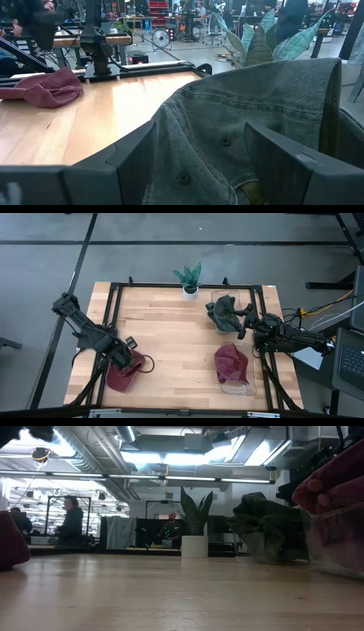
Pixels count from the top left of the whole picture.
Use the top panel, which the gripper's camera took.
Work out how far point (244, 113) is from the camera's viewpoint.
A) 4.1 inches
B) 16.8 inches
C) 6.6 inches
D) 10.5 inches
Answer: C
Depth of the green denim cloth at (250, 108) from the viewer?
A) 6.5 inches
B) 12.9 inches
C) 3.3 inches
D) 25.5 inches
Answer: A
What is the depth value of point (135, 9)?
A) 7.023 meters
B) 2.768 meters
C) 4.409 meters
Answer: C
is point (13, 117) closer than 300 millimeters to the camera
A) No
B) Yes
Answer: A
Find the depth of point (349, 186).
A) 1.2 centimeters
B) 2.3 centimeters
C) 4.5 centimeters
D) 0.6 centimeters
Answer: C
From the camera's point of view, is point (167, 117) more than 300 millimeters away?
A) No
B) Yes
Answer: A
